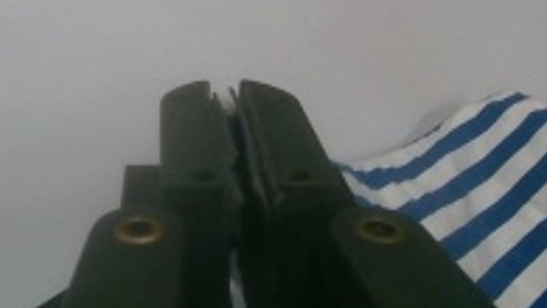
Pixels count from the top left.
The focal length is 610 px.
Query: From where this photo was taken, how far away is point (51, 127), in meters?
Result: 0.222 meters
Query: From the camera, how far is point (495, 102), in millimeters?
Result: 350 millimeters
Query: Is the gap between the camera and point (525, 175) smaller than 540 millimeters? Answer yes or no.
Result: yes
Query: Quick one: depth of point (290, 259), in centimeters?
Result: 8.1 centimeters
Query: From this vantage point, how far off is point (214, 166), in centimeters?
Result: 8.4 centimeters
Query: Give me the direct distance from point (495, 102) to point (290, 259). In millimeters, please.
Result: 295 millimeters
